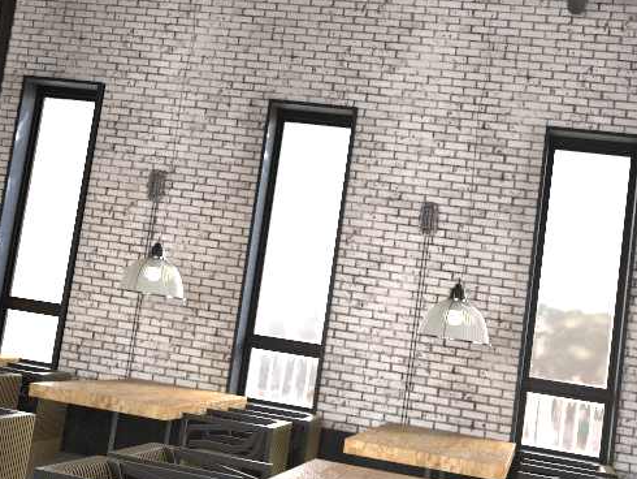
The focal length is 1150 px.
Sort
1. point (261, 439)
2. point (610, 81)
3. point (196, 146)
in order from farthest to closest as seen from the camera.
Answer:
point (196, 146) > point (610, 81) > point (261, 439)

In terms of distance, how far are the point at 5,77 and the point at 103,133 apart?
1.18 m

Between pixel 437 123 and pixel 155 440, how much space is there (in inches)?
145

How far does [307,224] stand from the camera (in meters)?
10.4

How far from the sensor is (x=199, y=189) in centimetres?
1030

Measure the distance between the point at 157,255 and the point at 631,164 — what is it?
4.08 meters

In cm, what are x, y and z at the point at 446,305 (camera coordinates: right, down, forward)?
(89, 45, 821)

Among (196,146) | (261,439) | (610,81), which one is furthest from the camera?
(196,146)

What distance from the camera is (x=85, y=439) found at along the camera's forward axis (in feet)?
33.6

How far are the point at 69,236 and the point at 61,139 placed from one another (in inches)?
37.0

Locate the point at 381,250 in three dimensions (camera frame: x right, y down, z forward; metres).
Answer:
(0.53, 0.09, 9.95)

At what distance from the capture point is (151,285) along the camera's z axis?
855cm

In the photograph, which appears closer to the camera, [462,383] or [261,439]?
[261,439]

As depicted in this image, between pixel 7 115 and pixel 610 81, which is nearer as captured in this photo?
pixel 610 81

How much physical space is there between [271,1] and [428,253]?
269 centimetres

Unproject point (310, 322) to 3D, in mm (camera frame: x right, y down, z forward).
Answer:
(-80, 726, 10302)

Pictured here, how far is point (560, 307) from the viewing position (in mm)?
9912

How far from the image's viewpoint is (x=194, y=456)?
5.85 metres

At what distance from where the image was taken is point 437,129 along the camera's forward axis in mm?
9950

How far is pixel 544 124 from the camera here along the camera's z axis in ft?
32.1

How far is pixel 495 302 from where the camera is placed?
9.72m

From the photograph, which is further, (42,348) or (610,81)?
(42,348)

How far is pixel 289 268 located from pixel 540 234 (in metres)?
2.20
